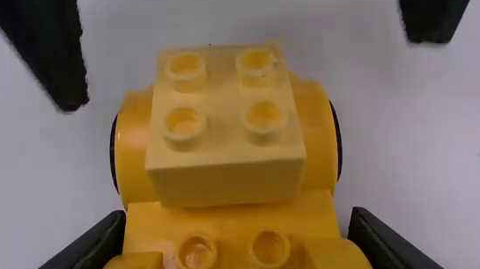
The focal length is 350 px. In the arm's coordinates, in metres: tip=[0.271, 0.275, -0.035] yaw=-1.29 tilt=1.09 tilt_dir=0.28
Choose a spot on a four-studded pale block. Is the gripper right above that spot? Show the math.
Four-studded pale block: pixel (225, 127)
Spot straight below the gripper: (240, 229)
Gap right in the image ≈ -0.002 m
Gap up in the image ≈ 0.013 m
Image right, in the arm's axes = (cos(yaw), sin(yaw)) = (cos(-1.29), sin(-1.29)) = (0.277, -0.961)
Image up, in the arm's axes = (-sin(yaw), cos(yaw)) = (0.961, 0.277)
Move = gap right × image right + gap up × image up = -0.002 × (0.277, -0.961) + 0.013 × (0.961, 0.277) = (0.012, 0.006) m
Target = tip + move = (0.271, 0.275) + (0.012, 0.006) = (0.283, 0.281) m
Length of the move = √(0.012² + 0.006²) = 0.013 m
Lined up (within 0.02 m)? 0.013 < 0.02, so yes
